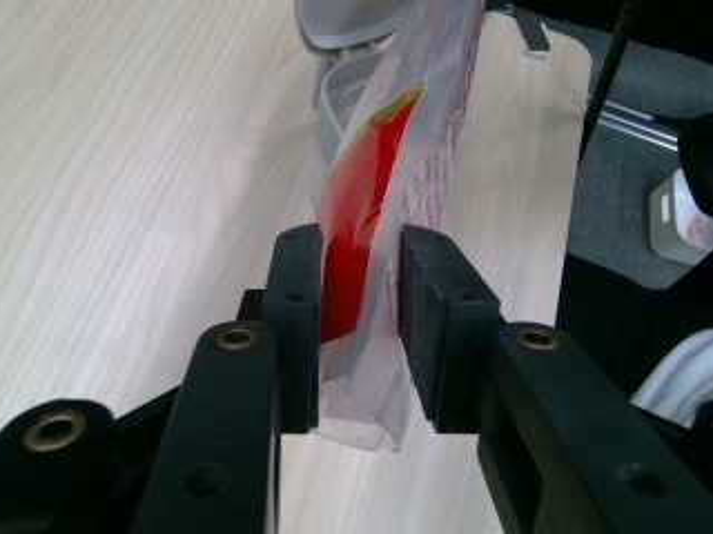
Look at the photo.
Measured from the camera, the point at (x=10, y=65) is 357 mm away.
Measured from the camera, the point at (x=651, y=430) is 58 mm away.
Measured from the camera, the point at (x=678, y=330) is 433 mm away.
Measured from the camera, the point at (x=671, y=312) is 449 mm away.
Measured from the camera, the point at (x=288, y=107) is 383 mm away.
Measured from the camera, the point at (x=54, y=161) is 334 mm away.
